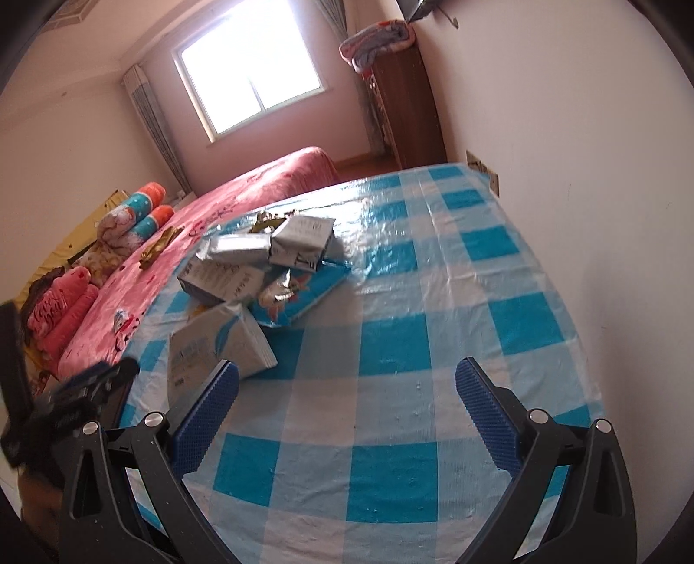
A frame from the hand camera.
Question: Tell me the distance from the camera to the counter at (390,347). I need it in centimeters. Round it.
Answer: Maybe 21 cm.

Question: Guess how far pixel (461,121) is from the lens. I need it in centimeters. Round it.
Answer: It's roughly 96 cm from the lens.

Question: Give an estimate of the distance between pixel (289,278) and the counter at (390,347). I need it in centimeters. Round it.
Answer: They're about 13 cm apart.

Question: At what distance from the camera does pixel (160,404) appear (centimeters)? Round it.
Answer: I'd estimate 23 cm.

